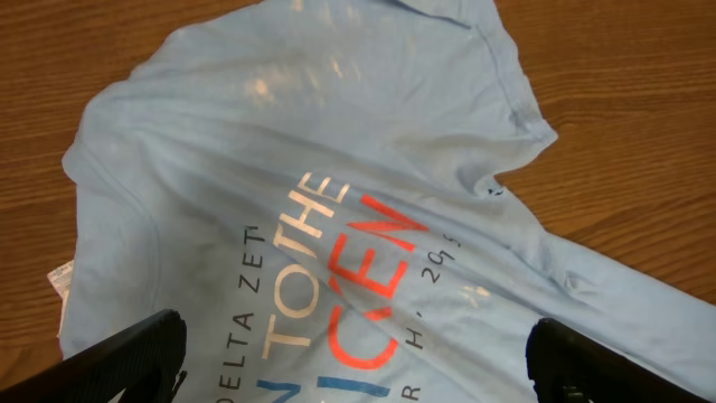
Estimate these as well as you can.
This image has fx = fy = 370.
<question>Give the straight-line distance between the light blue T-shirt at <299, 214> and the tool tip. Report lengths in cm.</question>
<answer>About 17.2 cm</answer>
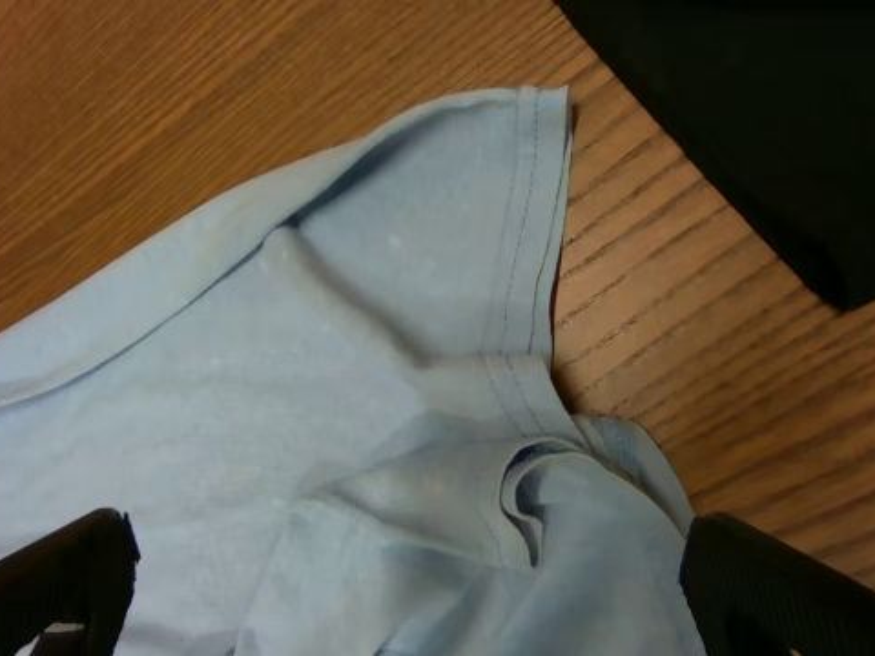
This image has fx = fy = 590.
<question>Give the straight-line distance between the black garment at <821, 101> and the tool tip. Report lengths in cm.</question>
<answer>About 16.5 cm</answer>
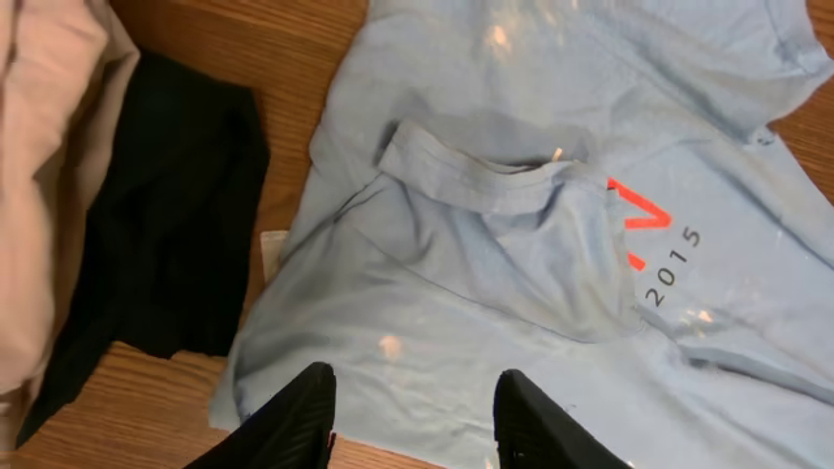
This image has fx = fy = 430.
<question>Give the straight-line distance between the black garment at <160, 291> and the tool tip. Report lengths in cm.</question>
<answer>About 20.9 cm</answer>
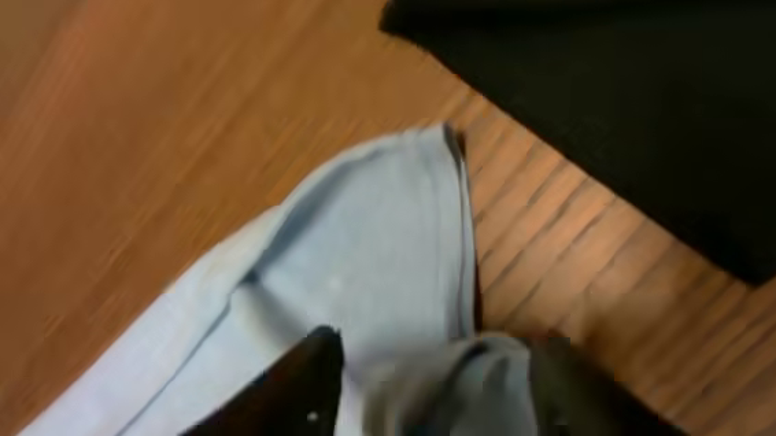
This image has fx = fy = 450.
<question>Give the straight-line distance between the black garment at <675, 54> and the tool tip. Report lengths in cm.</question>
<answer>About 11.0 cm</answer>
